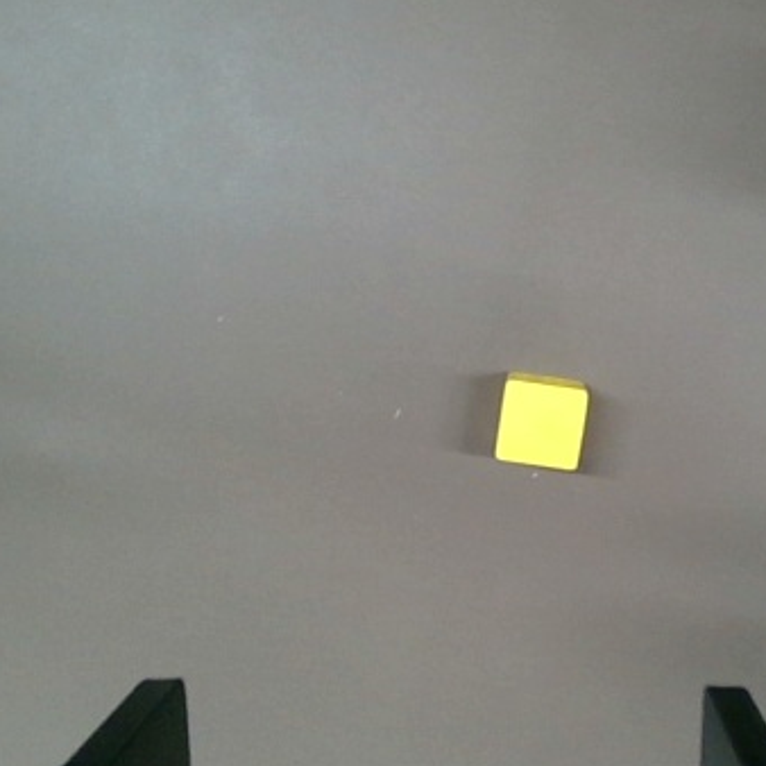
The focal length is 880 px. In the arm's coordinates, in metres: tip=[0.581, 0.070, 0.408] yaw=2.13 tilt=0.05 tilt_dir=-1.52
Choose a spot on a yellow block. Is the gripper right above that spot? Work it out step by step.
Yellow block: at (542, 409)
Going straight down, the gripper lands at: (511, 431)
Gap right in the picture ≈ 0.018 m
Gap up in the picture ≈ 0.014 m
Picture right, in the arm's axes = (cos(yaw), sin(yaw)) = (cos(2.13), sin(2.13)) = (-0.531, 0.848)
Picture up, in the arm's axes = (-sin(yaw), cos(yaw)) = (-0.848, -0.531)
Move = gap right × picture right + gap up × picture up = 0.018 × (-0.531, 0.848) + 0.014 × (-0.848, -0.531) = (-0.021, 0.008) m
Goal = tip + move = (0.581, 0.070) + (-0.021, 0.008) = (0.560, 0.078) m
Length of the move = √((-0.021)² + 0.008²) = 0.022 m
Lined up (within 0.02 m)? 0.022 ≥ 0.02, so no
